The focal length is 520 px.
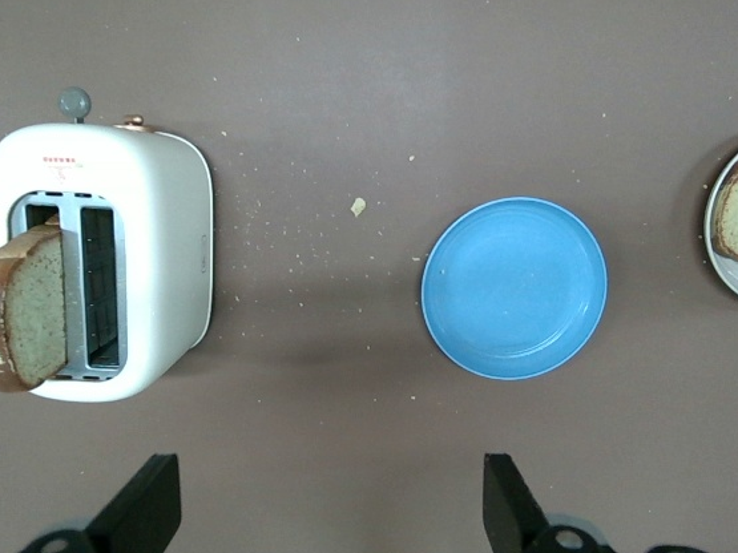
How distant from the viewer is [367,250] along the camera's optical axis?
55.9 cm

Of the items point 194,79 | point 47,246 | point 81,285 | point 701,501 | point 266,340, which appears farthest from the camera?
point 701,501

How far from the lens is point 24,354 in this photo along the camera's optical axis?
35.1cm

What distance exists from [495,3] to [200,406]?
1.763 feet

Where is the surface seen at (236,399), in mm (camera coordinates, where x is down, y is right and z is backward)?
(141, -152, -590)

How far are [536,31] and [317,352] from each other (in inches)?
16.15

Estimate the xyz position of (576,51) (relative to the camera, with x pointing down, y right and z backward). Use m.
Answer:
(-0.231, 0.212, -0.522)

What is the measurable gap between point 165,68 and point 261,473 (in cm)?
46.2

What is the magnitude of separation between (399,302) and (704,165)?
35.8cm

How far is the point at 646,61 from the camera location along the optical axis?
525mm

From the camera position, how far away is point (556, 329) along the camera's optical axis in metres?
0.574

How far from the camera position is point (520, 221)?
548 millimetres

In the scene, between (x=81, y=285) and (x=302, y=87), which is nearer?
(x=81, y=285)

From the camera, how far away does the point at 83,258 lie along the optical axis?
39.8 centimetres

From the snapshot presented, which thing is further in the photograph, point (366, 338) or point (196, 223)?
point (366, 338)

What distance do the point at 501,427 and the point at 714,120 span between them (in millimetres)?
405

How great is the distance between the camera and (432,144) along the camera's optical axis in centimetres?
53.8

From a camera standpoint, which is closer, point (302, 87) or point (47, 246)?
point (47, 246)

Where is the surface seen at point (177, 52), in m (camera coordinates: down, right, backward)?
(-0.227, -0.194, -0.515)

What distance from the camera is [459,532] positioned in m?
0.630

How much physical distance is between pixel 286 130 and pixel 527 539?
483mm

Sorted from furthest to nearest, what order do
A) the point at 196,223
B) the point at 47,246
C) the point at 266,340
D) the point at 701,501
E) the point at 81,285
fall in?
the point at 701,501 > the point at 266,340 > the point at 196,223 > the point at 81,285 > the point at 47,246

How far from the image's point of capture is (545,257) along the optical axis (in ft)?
1.828
